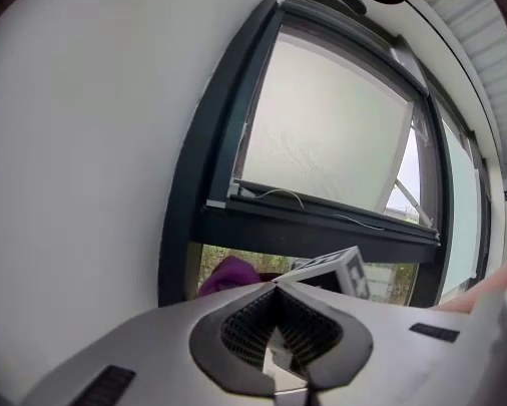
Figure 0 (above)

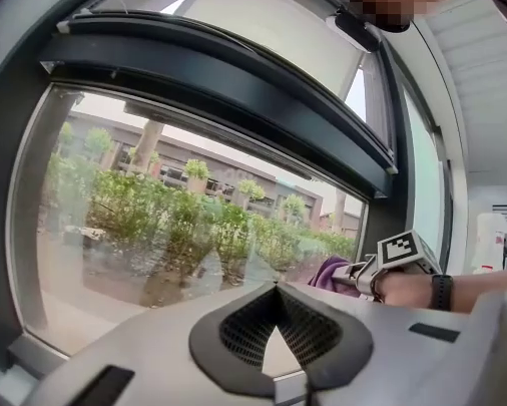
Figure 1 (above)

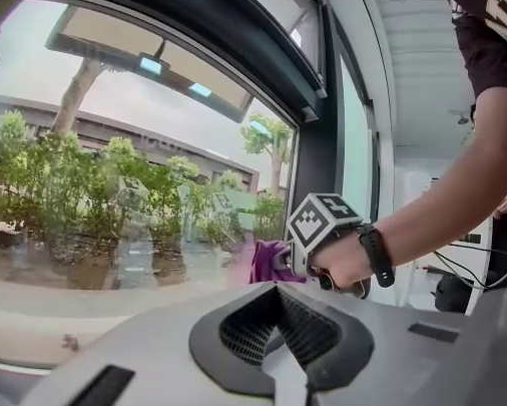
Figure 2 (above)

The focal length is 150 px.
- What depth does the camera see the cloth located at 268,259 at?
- 12.2 inches.
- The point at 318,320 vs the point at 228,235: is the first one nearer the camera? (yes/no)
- Yes.
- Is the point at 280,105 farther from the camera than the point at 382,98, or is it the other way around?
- The point at 382,98.
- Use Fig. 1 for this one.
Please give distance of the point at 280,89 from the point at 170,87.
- 6.2 inches.
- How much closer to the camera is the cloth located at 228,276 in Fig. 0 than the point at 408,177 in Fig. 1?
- 2.0 inches.
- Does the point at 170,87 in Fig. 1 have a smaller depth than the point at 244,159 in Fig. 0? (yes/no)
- Yes.
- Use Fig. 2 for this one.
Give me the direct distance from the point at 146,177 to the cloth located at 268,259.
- 10.7 inches.
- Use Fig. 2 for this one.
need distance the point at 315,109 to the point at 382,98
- 93.1 inches.
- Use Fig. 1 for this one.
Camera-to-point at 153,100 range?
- 7.8 inches.
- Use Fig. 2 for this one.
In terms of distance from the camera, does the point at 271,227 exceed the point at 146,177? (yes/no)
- Yes.
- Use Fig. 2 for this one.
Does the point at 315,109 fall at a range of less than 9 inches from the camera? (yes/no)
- No.
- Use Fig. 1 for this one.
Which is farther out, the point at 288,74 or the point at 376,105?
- The point at 376,105.
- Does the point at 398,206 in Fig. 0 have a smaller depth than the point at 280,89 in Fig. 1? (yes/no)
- No.
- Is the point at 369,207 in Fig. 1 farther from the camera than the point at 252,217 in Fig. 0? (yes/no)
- Yes.
